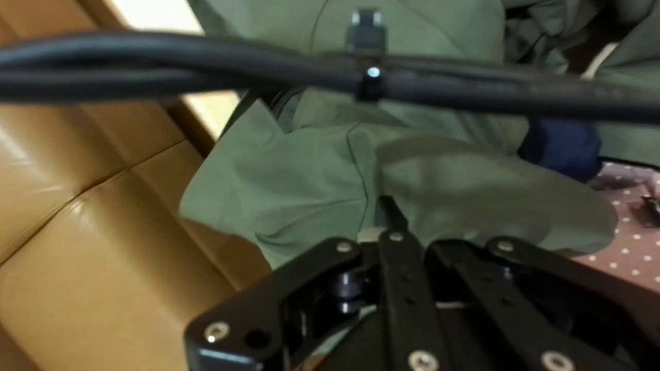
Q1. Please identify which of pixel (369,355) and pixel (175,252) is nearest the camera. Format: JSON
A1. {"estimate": "pixel (369,355)"}

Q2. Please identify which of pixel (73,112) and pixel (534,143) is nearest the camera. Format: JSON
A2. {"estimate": "pixel (534,143)"}

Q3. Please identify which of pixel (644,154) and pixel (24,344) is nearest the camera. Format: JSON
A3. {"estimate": "pixel (644,154)"}

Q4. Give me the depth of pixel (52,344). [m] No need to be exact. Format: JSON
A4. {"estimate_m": 0.83}

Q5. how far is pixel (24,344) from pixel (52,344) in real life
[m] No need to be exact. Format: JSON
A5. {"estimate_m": 0.09}

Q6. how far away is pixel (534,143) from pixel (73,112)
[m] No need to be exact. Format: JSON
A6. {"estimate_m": 0.79}

